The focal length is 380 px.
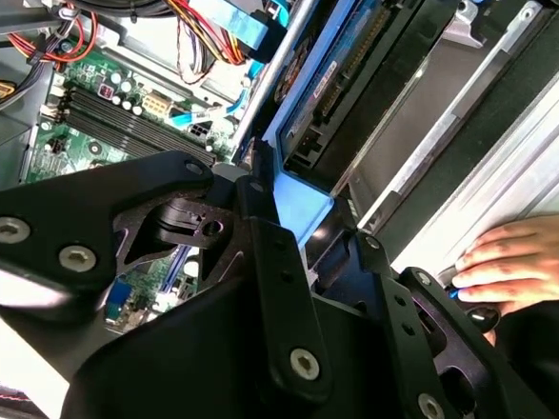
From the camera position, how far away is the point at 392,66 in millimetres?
130

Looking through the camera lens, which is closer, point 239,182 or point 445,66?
point 239,182

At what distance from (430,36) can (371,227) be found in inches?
3.87

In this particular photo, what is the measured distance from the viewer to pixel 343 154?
0.145 meters

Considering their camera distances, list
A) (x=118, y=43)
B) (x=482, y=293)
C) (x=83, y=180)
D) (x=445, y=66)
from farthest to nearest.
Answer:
(x=482, y=293)
(x=118, y=43)
(x=445, y=66)
(x=83, y=180)

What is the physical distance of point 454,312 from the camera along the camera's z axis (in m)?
0.110

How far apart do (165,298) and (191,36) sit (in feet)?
0.919

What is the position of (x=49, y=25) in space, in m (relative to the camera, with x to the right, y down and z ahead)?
(-0.159, -0.127, 0.252)

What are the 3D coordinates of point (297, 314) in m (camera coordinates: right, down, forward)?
(0.004, 0.021, 0.074)

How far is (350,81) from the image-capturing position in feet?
0.437

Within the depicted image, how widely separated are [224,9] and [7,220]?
0.094 metres

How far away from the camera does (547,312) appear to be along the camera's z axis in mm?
552

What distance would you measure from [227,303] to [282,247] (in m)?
0.021

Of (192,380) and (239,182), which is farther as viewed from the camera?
(239,182)

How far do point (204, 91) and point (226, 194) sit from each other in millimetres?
230

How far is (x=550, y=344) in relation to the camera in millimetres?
573

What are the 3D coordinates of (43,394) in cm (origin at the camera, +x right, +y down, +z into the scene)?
(-3.9, 3.1, 6.2)

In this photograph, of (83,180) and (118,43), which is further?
(118,43)

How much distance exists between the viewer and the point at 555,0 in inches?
5.59

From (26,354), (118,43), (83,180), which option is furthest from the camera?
(118,43)

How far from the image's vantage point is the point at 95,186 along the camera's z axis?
8.2 centimetres

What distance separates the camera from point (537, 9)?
14.8 cm

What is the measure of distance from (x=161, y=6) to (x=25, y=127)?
184 millimetres
